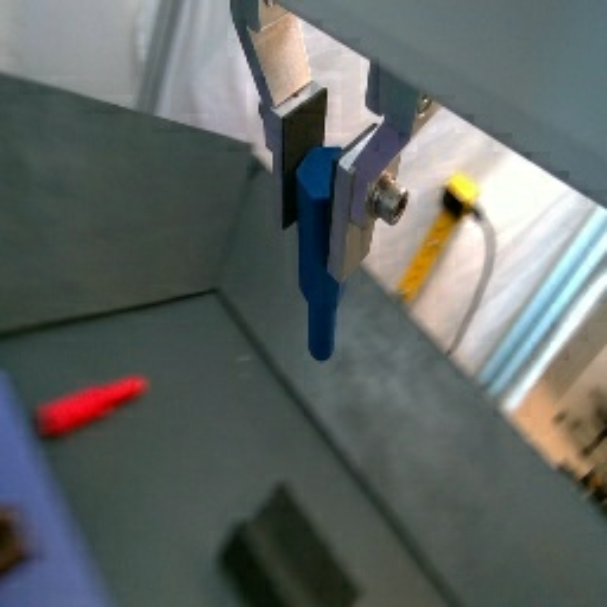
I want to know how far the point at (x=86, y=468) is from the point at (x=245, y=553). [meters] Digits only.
0.163
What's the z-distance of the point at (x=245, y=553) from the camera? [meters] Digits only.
0.337
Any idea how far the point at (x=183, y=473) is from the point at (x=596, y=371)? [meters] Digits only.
2.572
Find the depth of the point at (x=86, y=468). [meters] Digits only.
0.350
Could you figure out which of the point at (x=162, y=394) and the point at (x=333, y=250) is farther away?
point at (x=162, y=394)
